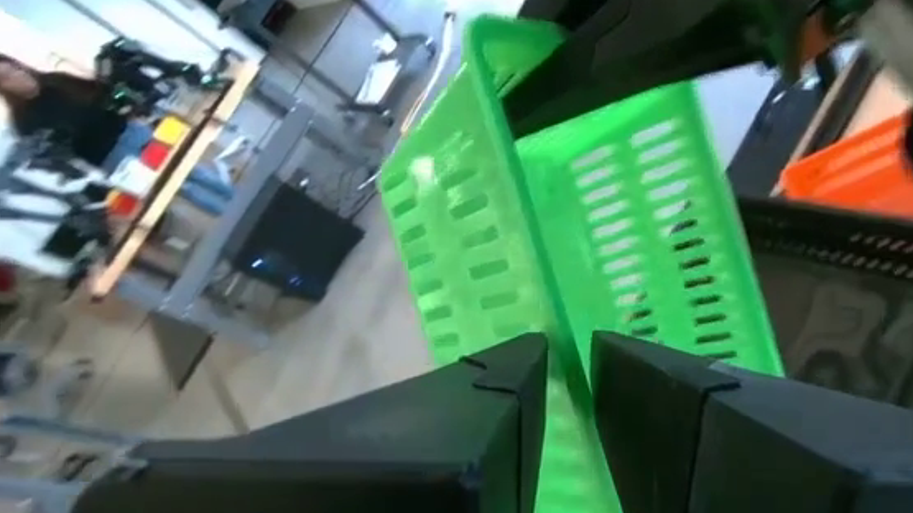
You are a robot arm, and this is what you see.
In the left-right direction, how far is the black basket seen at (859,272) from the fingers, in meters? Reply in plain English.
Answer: With respect to the gripper tips, the lateral displacement of the black basket seen at (859,272) is 0.207 meters to the right.
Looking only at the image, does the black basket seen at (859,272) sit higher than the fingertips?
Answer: Yes.
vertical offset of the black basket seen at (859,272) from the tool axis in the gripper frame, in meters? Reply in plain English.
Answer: The up/down offset of the black basket seen at (859,272) from the tool axis, in the gripper's own frame, is 0.060 meters down.
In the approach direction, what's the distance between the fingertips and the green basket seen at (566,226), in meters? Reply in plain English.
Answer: Only counting the approach direction, the green basket seen at (566,226) is forward of the fingertip plane by 0.113 meters.
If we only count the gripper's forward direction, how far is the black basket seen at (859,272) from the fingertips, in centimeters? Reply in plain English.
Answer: The forward offset of the black basket seen at (859,272) from the gripper's fingertips along the gripper's pointing direction is 22.0 centimeters.
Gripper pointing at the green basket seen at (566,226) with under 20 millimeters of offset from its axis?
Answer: yes
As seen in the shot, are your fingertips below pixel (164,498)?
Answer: No.
